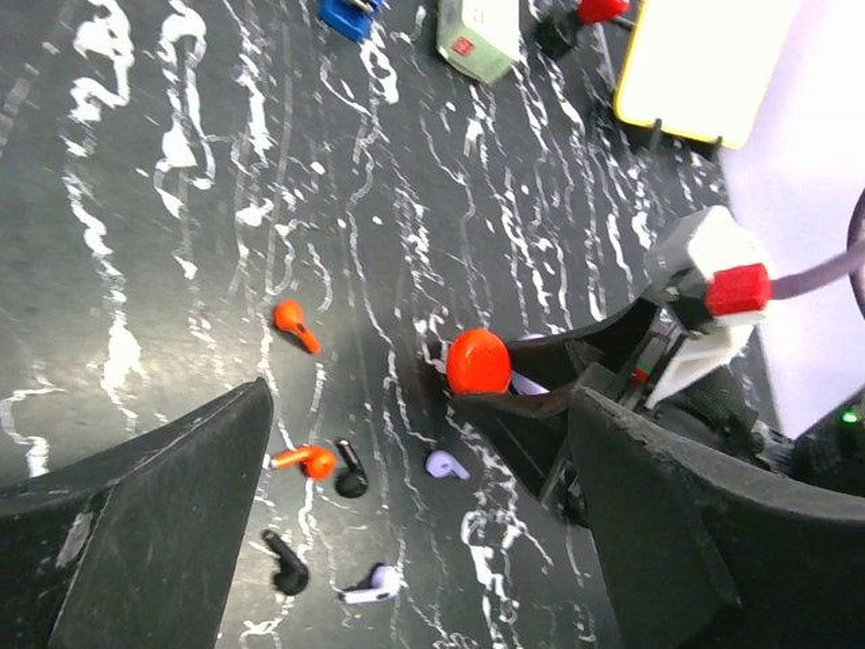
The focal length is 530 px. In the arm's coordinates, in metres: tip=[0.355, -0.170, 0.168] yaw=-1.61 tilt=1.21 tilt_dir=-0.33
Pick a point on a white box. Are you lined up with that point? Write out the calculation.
White box: at (479, 30)
Where the gripper would land if it went straight down: (235, 420)
Error right in the picture ~ 0.131 m
Error up in the picture ~ 0.278 m
Picture right, in the arm's axes = (cos(yaw), sin(yaw)) = (cos(-1.61), sin(-1.61)) = (-0.039, -0.999)
Picture up, in the arm's axes = (-sin(yaw), cos(yaw)) = (0.999, -0.039)
Move = error right * picture right + error up * picture up = 0.131 * (-0.039, -0.999) + 0.278 * (0.999, -0.039) = (0.273, -0.142) m
Goal = tip + move = (0.355, -0.170) + (0.273, -0.142) = (0.628, -0.312) m
Length of the move = sqrt(0.273**2 + (-0.142)**2) = 0.308 m
Lined up (within 0.02 m)? 0.308 >= 0.02, so no
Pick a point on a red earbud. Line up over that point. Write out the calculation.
Red earbud: at (319, 463)
Where the gripper would land if it went straight down: (235, 420)
Error right in the picture ~ 0.043 m
Error up in the picture ~ -0.020 m
Picture right, in the arm's axes = (cos(yaw), sin(yaw)) = (cos(-1.61), sin(-1.61)) = (-0.039, -0.999)
Picture up, in the arm's axes = (-sin(yaw), cos(yaw)) = (0.999, -0.039)
Move = error right * picture right + error up * picture up = 0.043 * (-0.039, -0.999) + (-0.020) * (0.999, -0.039) = (-0.022, -0.042) m
Goal = tip + move = (0.355, -0.170) + (-0.022, -0.042) = (0.333, -0.212) m
Length of the move = sqrt((-0.022)**2 + (-0.042)**2) = 0.047 m
Lined up before moving (within 0.02 m)? 0.047 >= 0.02, so no
